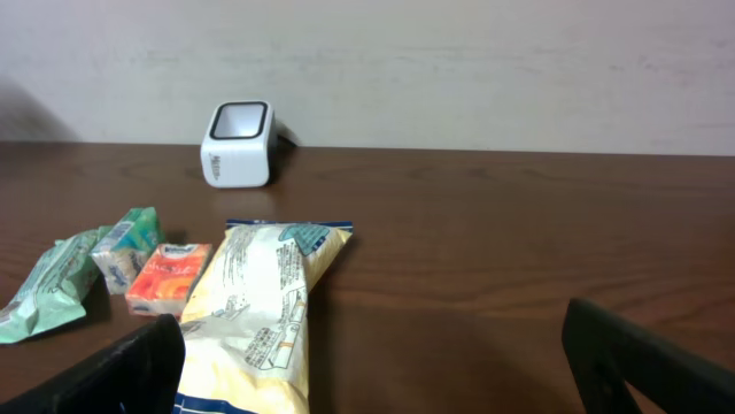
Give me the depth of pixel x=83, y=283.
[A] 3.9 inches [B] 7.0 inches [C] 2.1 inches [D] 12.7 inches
D
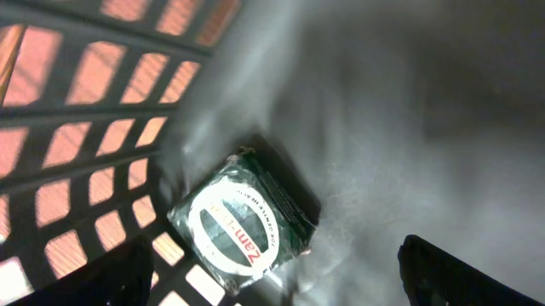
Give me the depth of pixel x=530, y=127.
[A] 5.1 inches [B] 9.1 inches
A
